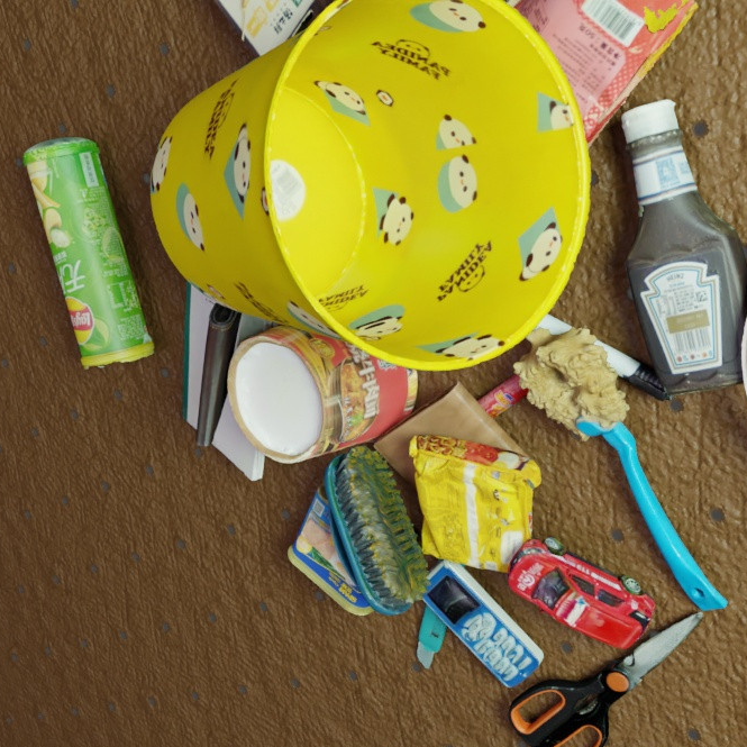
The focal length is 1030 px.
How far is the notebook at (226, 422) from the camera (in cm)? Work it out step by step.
Edge pixels: (187, 286), (260, 479)
Actual size ≈ 19.4 cm
Size in the image = √((260 - 187)² + (479 - 286)²) = 206 px
Depth = focal length × actual size / size in the image = 1030 × 19.4 / 206 = 97.0 cm
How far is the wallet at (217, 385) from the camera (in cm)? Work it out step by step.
Edge pixels: (227, 307), (201, 447)
Actual size ≈ 12.2 cm
Size in the image = √((227 - 201)² + (447 - 307)²) = 142 px
Depth = focal length × actual size / size in the image = 1030 × 12.2 / 142 = 88.5 cm
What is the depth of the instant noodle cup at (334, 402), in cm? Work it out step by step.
Edge pixels: (227, 395), (417, 393)
Actual size ≈ 16.2 cm
Size in the image = √((417 - 227)² + (395 - 393)²) = 190 px
Depth = focal length × actual size / size in the image = 1030 × 16.2 / 190 = 87.8 cm
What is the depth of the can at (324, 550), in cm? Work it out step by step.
Edge pixels: (314, 494), (369, 615)
Actual size ≈ 12.2 cm
Size in the image = √((369 - 314)² + (615 - 494)²) = 133 px
Depth = focal length × actual size / size in the image = 1030 × 12.2 / 133 = 94.5 cm
